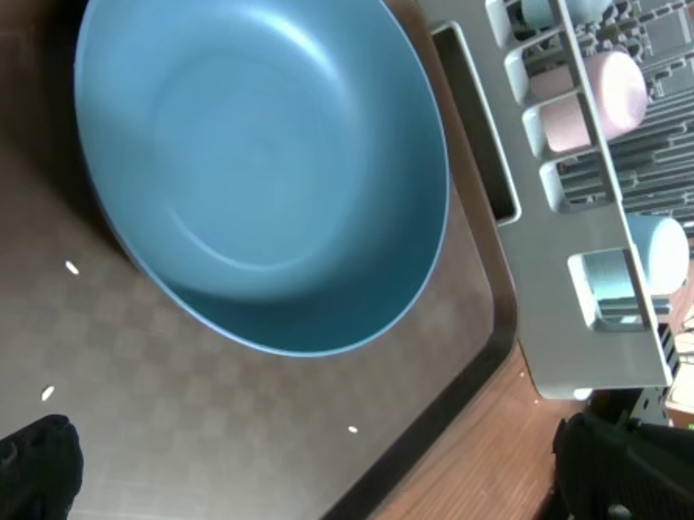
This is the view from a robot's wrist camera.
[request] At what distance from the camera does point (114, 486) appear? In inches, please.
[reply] 7.9 in.
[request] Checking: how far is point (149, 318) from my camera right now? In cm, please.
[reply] 21.9 cm.
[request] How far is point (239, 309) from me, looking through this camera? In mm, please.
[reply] 239 mm.
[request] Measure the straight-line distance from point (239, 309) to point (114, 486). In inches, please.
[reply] 3.6 in.
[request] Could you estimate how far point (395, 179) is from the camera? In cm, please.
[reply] 30.4 cm.
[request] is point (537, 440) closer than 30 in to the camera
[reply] Yes.
